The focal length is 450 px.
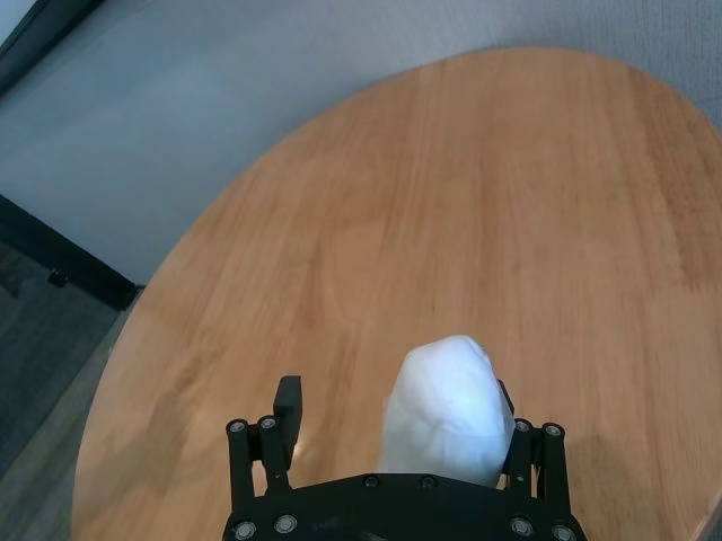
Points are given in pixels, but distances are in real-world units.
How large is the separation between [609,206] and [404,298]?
0.145 meters

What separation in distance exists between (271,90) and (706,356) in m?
0.628

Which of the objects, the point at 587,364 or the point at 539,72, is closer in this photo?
the point at 587,364

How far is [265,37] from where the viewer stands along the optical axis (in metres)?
0.578

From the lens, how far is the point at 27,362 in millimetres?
2471

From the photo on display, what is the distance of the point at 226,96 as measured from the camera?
28.16 inches

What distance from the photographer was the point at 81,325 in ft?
8.026

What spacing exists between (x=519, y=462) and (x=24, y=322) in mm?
3273

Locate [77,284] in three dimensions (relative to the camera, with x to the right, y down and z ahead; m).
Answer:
(-1.409, 0.057, 2.191)

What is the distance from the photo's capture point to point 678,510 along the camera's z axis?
0.578ft

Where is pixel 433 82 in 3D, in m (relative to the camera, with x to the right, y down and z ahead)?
(0.079, -0.207, 0.482)

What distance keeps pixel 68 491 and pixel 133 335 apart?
5.497 feet

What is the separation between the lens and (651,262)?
239 mm

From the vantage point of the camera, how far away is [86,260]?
2.201 metres

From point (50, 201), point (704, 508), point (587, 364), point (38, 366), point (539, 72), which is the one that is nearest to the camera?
point (704, 508)

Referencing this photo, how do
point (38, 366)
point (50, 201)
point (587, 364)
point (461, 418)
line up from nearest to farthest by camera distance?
point (461, 418), point (587, 364), point (50, 201), point (38, 366)

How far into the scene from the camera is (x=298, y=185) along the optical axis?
1.681ft

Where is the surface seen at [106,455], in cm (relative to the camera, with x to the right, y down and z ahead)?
(-23.4, 16.8, 40.5)

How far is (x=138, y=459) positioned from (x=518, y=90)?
46.2 centimetres

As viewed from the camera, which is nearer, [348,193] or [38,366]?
[348,193]

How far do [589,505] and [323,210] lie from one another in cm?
33.7

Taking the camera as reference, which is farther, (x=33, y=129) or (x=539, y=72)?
(x=33, y=129)

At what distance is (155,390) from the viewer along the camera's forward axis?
16.76 inches
